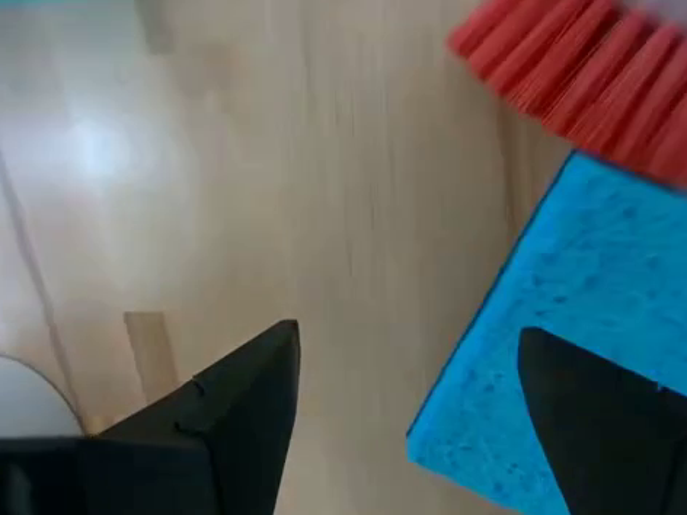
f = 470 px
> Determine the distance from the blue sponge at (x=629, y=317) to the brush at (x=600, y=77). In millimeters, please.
58 mm
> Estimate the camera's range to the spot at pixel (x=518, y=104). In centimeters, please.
11.1 cm
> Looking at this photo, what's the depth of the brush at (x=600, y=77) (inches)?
3.9 in
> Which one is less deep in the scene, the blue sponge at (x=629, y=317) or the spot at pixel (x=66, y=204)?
The blue sponge at (x=629, y=317)
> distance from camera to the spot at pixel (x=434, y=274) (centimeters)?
15.7 cm
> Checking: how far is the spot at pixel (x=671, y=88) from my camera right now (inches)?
3.8 in
